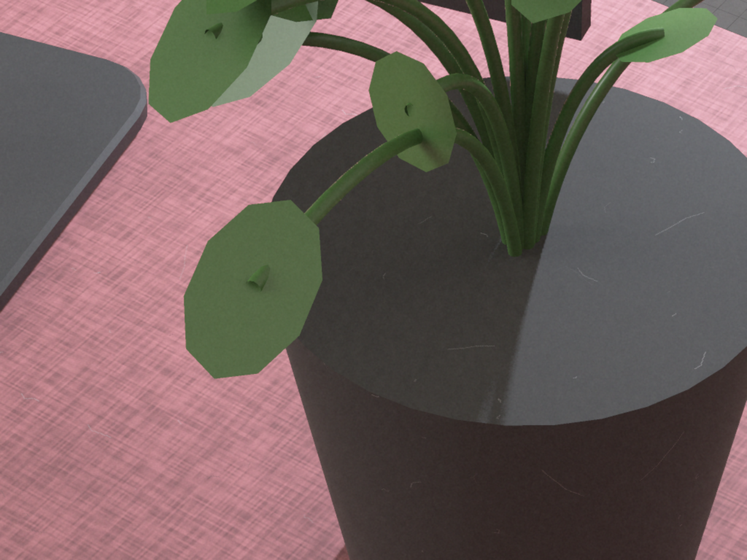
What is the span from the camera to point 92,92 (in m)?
1.092

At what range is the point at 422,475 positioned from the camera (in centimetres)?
81.4

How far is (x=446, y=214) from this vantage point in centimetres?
84.8

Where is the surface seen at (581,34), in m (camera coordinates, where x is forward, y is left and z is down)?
(0.888, -0.062, -0.073)

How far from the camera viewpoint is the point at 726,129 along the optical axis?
1082 mm

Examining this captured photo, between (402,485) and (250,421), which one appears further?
(250,421)

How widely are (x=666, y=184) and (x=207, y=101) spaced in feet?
0.691

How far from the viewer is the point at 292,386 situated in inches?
38.94

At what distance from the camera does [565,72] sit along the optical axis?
1.109m

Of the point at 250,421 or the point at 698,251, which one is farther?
the point at 250,421

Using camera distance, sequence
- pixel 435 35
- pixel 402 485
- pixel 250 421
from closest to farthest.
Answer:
pixel 435 35 → pixel 402 485 → pixel 250 421

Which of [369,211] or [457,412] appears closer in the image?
[457,412]

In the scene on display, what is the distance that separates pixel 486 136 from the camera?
81.0 centimetres

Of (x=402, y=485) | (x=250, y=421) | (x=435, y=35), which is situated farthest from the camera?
(x=250, y=421)

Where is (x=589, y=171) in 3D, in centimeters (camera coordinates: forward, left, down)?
(86.0, -6.3, -3.1)

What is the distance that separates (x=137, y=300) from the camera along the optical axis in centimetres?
102.3

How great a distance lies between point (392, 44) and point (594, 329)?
33.5 centimetres

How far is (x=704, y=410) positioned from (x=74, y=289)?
294mm

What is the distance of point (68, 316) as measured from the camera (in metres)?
1.018

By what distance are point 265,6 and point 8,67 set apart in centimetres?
42.6

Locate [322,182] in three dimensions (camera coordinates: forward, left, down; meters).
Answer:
(0.860, 0.015, -0.028)

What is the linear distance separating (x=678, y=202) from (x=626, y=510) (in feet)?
0.298

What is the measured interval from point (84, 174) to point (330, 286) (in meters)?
0.251
